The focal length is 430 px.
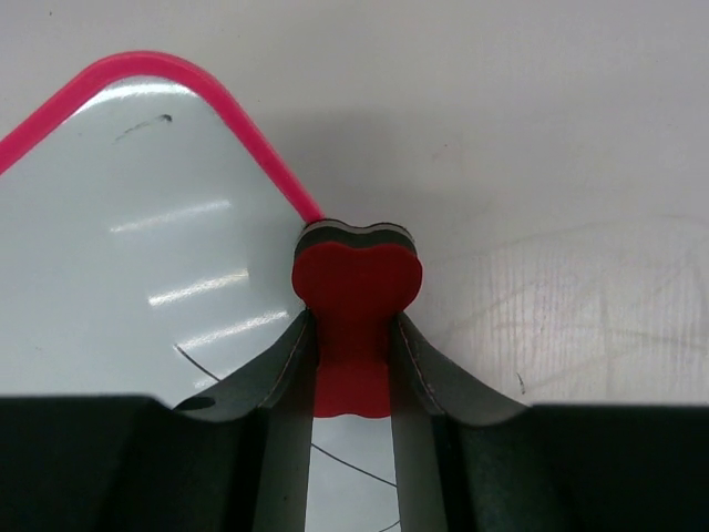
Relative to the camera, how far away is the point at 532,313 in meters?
0.259

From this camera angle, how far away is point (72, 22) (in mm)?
322

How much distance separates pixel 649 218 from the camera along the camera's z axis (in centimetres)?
24.4

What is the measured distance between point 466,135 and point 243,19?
172mm

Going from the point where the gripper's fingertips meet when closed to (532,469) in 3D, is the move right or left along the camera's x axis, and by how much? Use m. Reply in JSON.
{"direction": "right", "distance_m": 0.016}

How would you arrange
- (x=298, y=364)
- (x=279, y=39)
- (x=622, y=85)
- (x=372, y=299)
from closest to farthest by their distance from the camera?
(x=298, y=364) → (x=372, y=299) → (x=622, y=85) → (x=279, y=39)

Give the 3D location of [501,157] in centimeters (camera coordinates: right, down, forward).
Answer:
(8.8, -6.9, 26.0)

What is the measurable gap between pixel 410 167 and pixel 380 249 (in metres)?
0.158

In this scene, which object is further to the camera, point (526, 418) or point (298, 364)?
point (298, 364)

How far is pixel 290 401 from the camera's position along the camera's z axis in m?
0.084

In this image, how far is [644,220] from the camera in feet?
0.801

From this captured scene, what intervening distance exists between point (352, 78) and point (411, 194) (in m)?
0.085

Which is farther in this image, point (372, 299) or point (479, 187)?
point (479, 187)

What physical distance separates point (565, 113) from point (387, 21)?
124mm

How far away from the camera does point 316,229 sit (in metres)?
0.132

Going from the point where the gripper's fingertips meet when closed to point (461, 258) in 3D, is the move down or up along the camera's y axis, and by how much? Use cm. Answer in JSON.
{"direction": "up", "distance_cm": 2.6}

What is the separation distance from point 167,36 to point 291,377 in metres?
0.311

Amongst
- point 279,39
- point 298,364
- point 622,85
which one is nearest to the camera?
point 298,364

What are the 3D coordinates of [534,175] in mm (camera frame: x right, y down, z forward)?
(106, -57, 256)

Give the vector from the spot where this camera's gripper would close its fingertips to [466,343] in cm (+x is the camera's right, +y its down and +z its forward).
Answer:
(7.0, 2.7, 11.9)

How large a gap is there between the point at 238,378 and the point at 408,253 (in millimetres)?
62

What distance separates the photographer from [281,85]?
0.287 meters

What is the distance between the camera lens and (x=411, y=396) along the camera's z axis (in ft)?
0.266

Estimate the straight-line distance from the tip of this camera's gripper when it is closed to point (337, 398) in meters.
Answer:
0.027

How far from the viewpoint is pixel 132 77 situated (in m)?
0.113

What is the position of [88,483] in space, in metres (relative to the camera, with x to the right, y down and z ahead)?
(-0.019, 0.015, 0.031)

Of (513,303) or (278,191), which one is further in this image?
(513,303)
